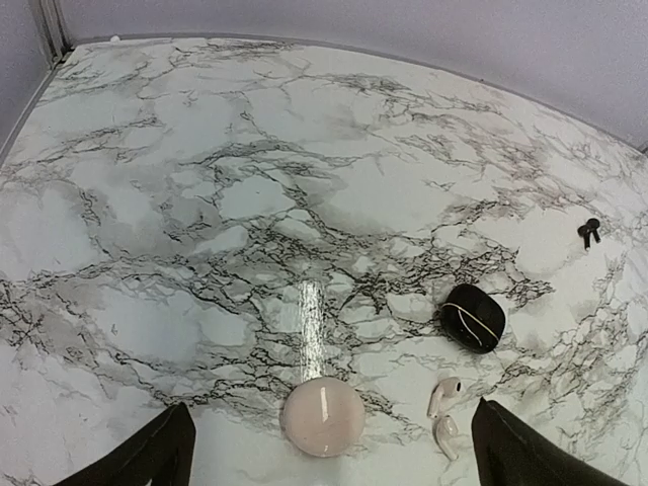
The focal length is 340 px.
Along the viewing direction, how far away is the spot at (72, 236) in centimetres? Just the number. 21.2
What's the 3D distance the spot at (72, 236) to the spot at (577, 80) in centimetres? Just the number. 72.9
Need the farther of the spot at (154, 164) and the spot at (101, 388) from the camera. spot at (154, 164)
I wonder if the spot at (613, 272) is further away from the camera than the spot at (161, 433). Yes
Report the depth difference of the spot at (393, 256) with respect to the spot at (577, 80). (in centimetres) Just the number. -17.6
